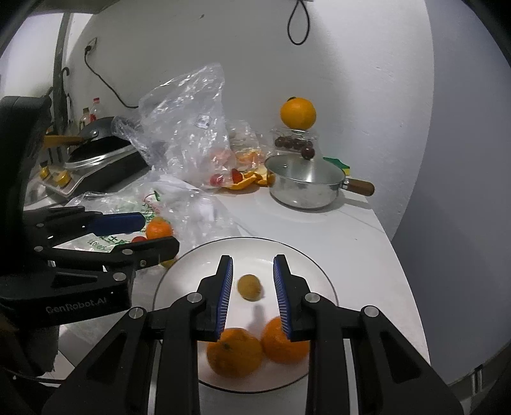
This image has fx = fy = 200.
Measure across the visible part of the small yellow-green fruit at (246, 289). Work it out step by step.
True size ~ 2.5 cm
Edge pixels: (238, 293), (261, 283)
Apparent size = sqrt((261 - 238)**2 + (293 - 283)**2) = 25 px
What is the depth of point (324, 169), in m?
0.387
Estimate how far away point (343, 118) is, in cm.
52.7
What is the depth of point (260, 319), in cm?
17.0
